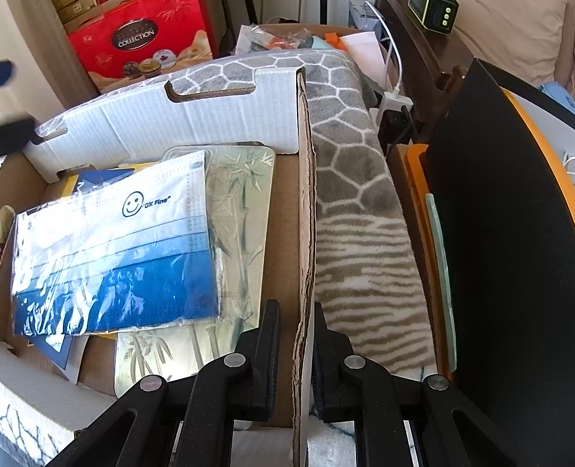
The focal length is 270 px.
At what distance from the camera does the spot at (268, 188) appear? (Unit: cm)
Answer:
15.1
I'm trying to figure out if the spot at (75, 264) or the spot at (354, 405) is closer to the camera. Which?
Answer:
spot at (354, 405)
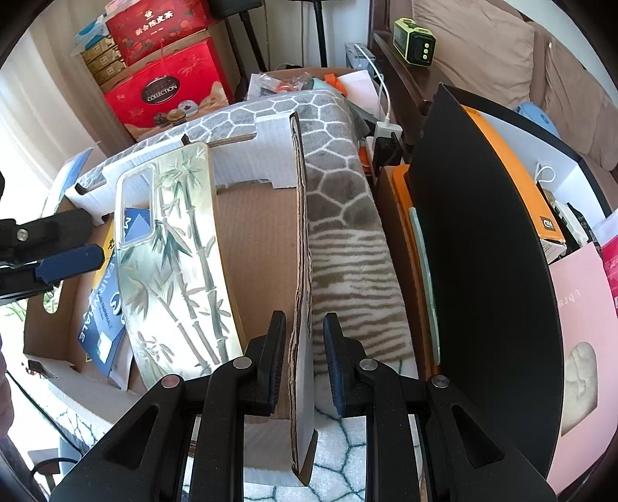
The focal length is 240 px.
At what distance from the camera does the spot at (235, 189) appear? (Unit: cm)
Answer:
18.2
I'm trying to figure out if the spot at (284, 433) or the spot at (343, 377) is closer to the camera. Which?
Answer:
spot at (343, 377)
